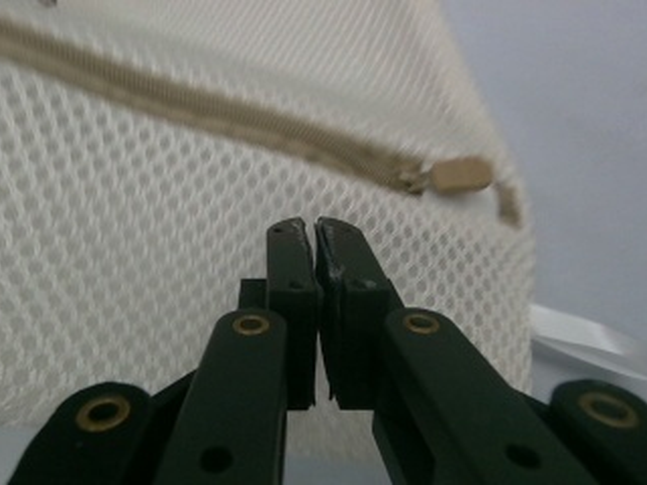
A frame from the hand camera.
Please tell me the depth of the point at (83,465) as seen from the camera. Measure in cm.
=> 4.6 centimeters or so.
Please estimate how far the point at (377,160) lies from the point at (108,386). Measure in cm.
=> Roughly 12.8 centimeters.
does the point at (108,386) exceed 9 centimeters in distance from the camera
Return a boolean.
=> False
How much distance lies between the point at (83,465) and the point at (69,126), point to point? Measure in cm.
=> Close to 12.8 centimeters.
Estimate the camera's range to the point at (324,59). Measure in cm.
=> That's 18.5 centimeters.
